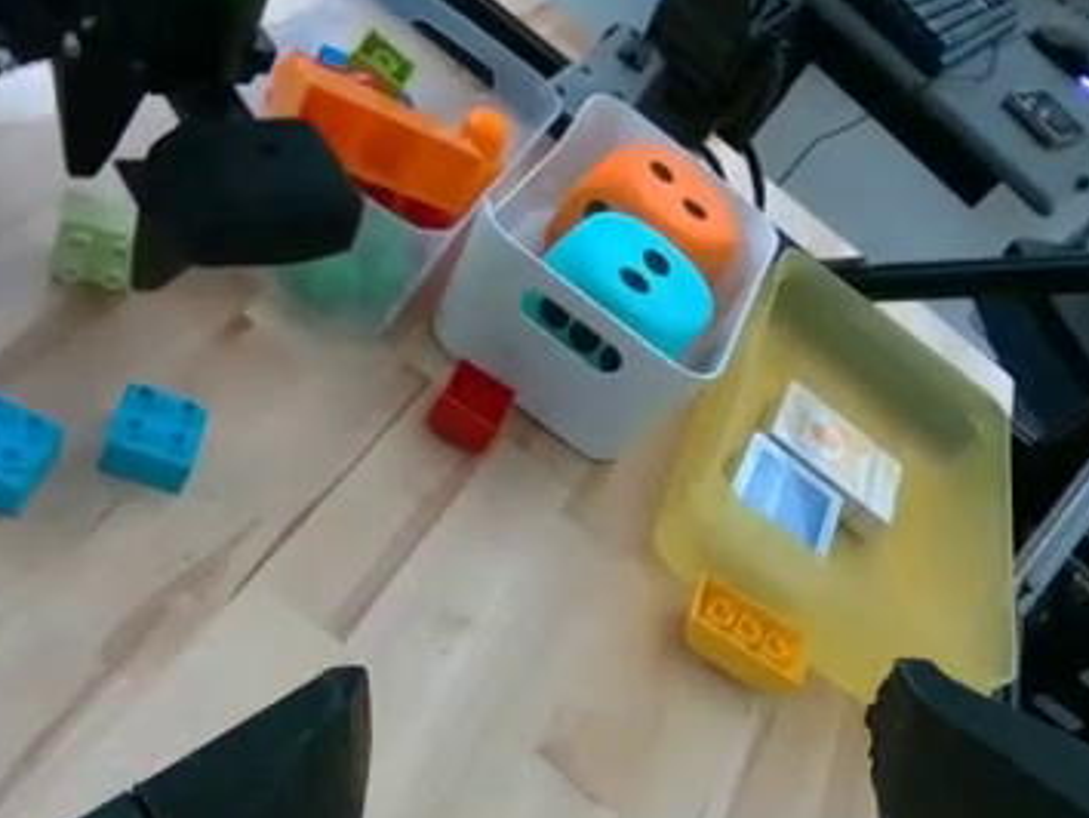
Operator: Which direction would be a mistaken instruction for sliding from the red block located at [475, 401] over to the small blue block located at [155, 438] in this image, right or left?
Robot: right
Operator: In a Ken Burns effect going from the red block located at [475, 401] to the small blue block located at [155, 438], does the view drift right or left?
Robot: left
